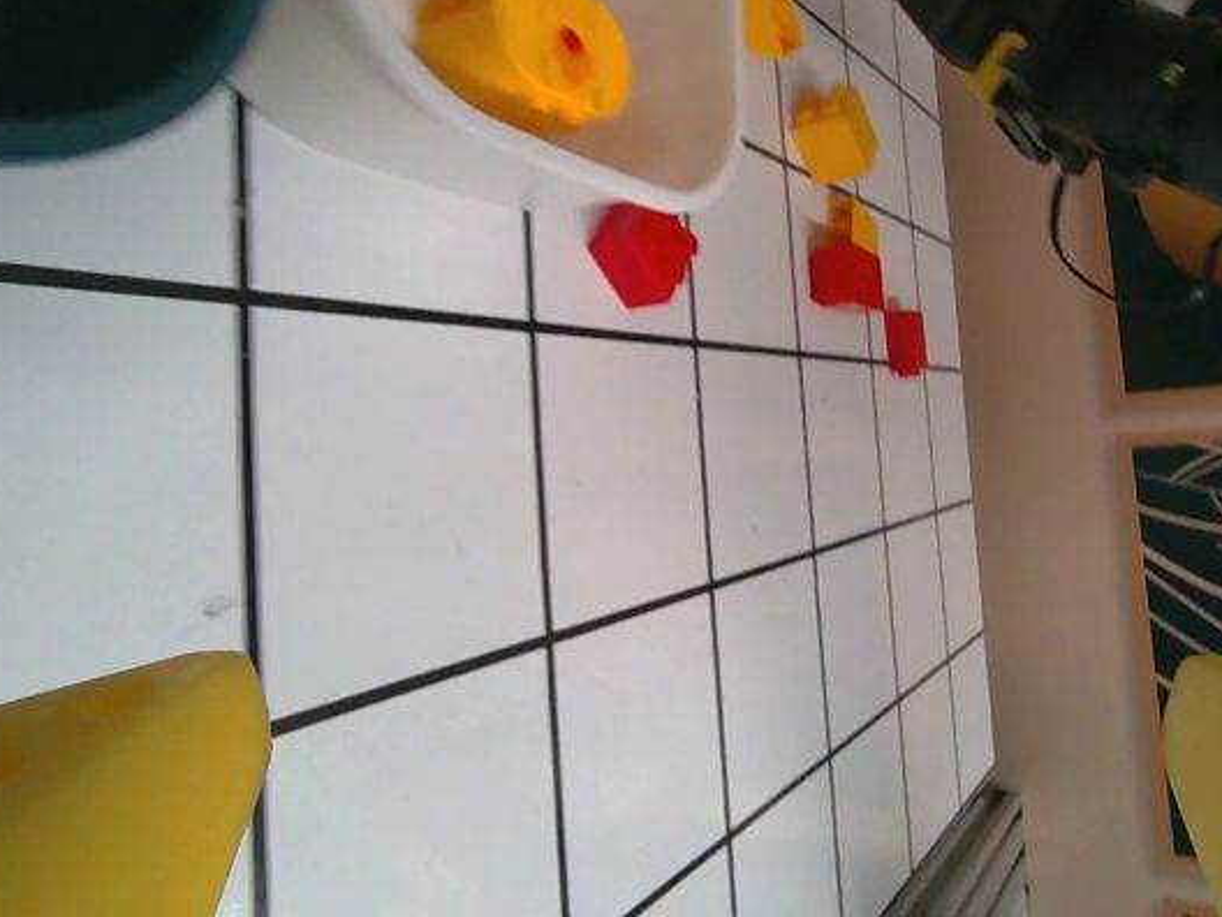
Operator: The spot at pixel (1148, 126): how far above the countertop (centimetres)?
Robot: ~17.5 centimeters
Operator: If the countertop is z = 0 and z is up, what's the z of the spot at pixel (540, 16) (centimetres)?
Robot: ~3.4 centimeters
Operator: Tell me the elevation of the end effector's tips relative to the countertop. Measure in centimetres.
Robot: ~15.0 centimeters
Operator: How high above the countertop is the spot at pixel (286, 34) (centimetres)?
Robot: ~3.8 centimeters
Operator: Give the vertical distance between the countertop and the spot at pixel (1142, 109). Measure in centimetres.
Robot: ~17.4 centimeters
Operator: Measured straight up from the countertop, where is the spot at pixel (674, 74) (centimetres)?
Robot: ~4.4 centimeters
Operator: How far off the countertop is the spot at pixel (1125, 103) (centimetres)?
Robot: ~16.8 centimeters
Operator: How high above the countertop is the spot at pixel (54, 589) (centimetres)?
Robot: ~0.0 centimeters
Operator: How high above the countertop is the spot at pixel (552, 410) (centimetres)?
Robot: ~0.0 centimeters
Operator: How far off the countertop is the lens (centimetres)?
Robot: ~20.1 centimeters
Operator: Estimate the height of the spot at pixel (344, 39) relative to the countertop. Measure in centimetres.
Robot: ~5.6 centimeters
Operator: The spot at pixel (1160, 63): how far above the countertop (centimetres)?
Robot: ~18.1 centimeters
